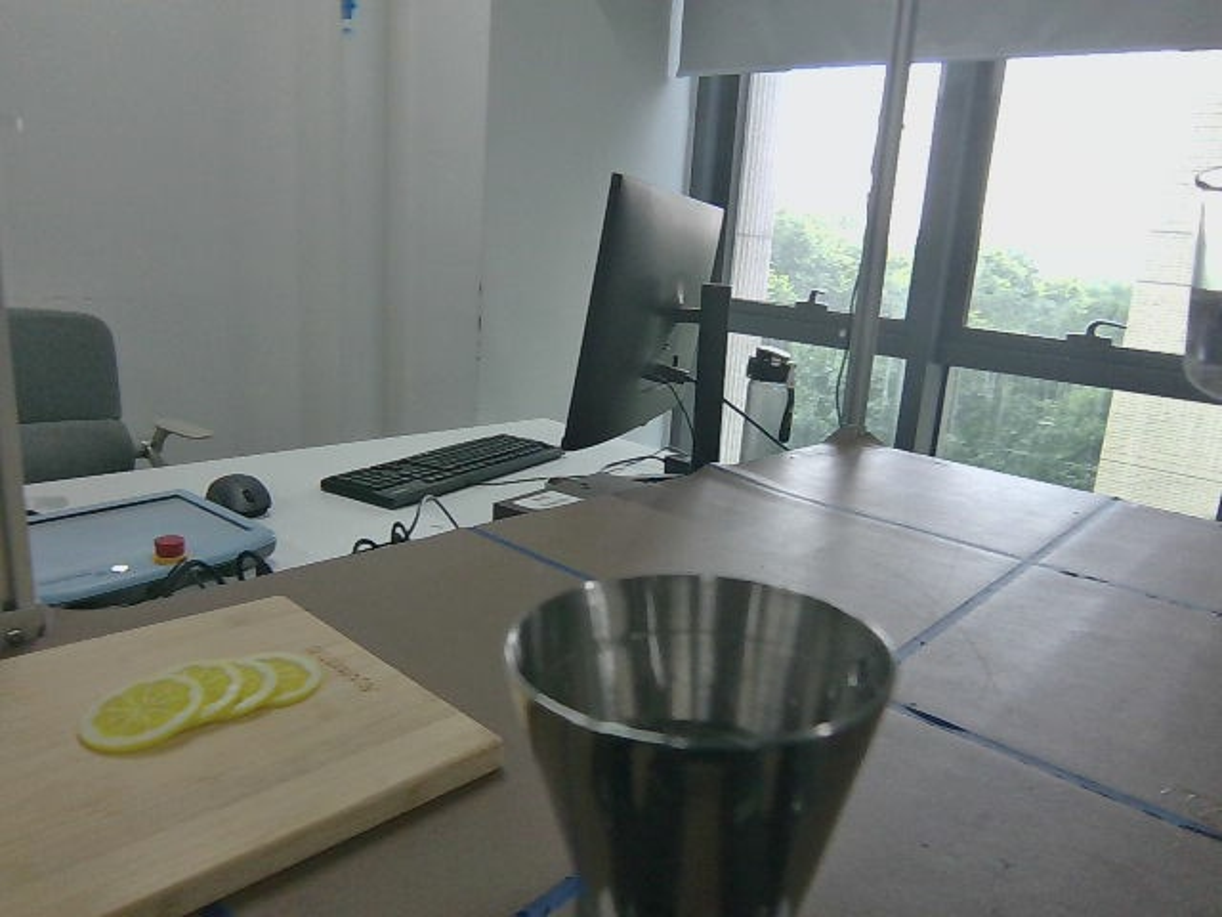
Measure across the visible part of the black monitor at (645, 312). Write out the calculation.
Real size ≈ 31.0 cm
Opposite edges: (623, 433), (668, 192)
Size in pixels = √((668 - 623)² + (433 - 192)²) = 245 px
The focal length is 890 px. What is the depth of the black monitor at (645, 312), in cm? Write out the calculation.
Distance = focal length · real size / size in pixels = 890 · 31.0 / 245 = 112.6 cm
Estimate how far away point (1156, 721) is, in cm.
59.1
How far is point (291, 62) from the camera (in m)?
2.60
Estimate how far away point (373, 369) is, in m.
2.69
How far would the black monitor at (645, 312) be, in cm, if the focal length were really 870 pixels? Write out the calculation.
Distance = focal length · real size / size in pixels = 870 · 31.0 / 245 = 110.1 cm
